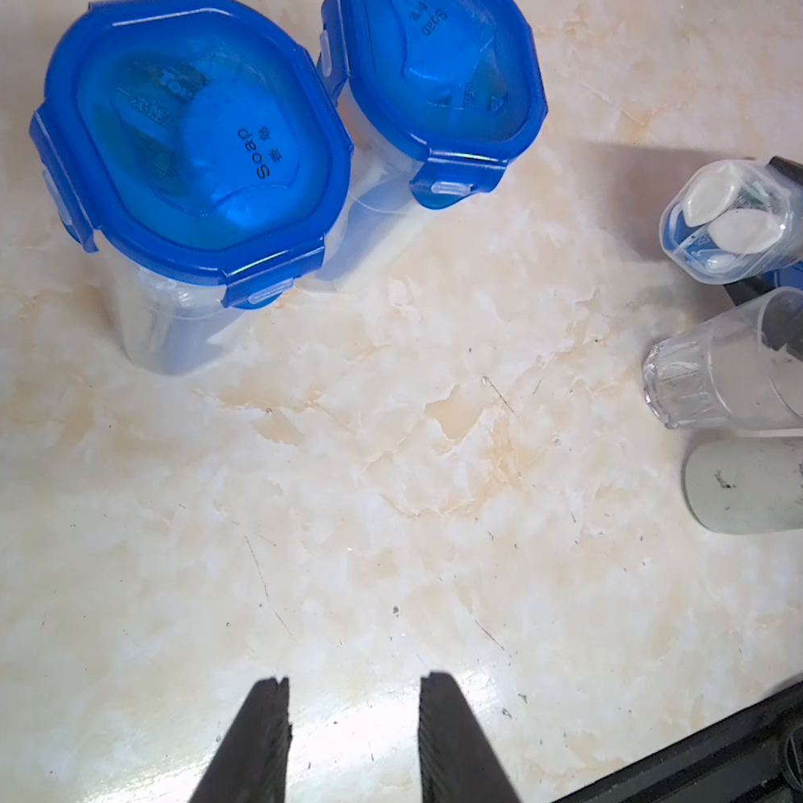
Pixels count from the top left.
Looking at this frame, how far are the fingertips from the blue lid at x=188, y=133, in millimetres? 139
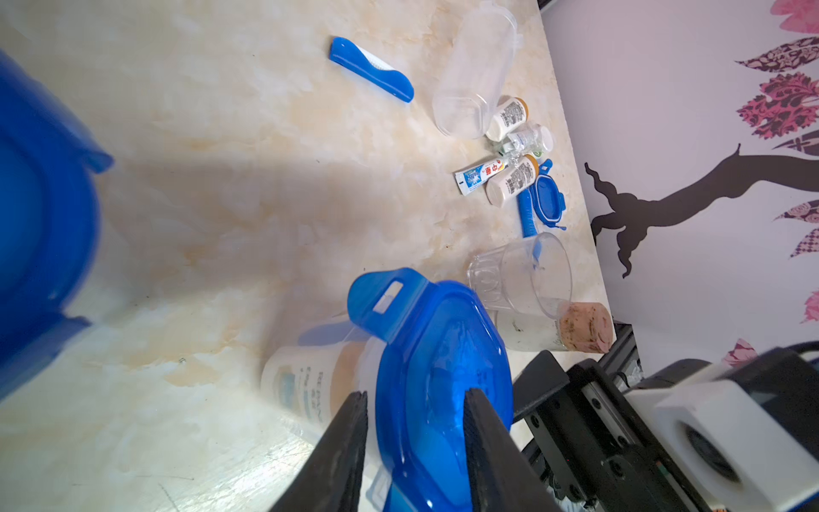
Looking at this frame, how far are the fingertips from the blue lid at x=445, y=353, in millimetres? 31
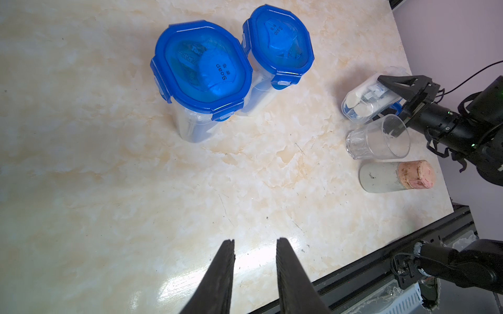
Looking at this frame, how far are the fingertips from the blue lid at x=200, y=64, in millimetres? 143
